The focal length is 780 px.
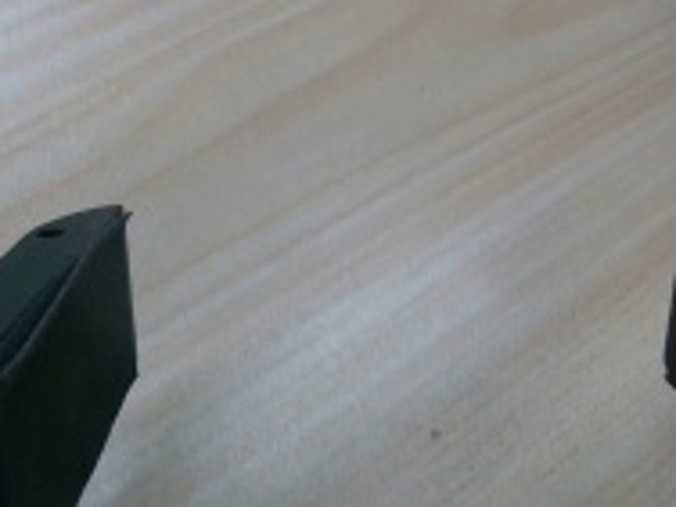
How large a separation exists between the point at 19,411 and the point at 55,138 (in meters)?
0.09

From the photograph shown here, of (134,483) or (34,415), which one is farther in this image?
(134,483)

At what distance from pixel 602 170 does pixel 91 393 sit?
106 millimetres

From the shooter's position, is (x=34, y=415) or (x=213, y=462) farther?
(x=213, y=462)

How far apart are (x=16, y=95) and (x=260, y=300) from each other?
0.07 metres

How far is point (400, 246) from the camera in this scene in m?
0.14

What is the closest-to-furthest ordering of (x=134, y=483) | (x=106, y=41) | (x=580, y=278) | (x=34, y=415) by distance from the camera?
1. (x=34, y=415)
2. (x=134, y=483)
3. (x=580, y=278)
4. (x=106, y=41)

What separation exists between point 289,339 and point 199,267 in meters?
0.02

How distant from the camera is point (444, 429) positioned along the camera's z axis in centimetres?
12.4

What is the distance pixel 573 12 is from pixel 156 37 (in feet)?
0.30

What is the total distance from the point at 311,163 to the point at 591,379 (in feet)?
0.21

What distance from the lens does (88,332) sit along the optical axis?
8.4 cm

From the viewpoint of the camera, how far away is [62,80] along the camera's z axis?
0.504 feet

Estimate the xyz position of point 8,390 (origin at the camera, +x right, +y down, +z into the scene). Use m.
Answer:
(-0.028, 0.011, 0.067)

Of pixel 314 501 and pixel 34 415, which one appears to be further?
pixel 314 501

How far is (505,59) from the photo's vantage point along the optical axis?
0.16 meters

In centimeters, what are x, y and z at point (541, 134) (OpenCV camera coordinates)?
(4.1, -2.4, 15.4)

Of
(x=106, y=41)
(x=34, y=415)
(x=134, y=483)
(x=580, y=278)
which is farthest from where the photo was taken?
(x=106, y=41)

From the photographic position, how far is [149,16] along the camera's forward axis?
0.537 ft

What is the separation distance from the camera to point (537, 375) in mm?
130

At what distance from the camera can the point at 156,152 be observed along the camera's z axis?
0.482 ft

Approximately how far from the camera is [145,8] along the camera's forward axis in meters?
0.16

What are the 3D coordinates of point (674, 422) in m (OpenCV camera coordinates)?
(0.054, 0.027, 0.127)
